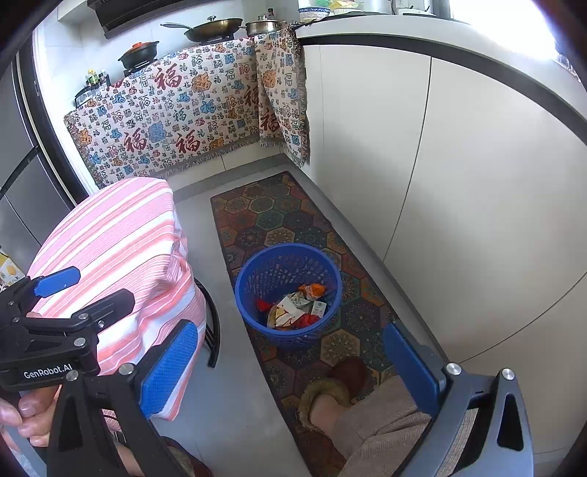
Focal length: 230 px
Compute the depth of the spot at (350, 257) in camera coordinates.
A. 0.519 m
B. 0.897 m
B. 0.897 m
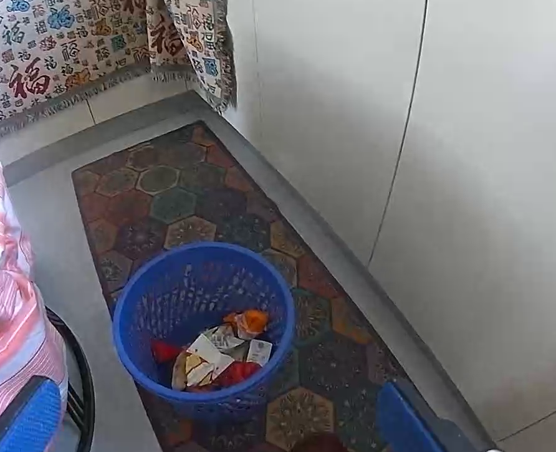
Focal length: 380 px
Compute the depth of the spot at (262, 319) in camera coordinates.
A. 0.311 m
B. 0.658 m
B. 0.658 m
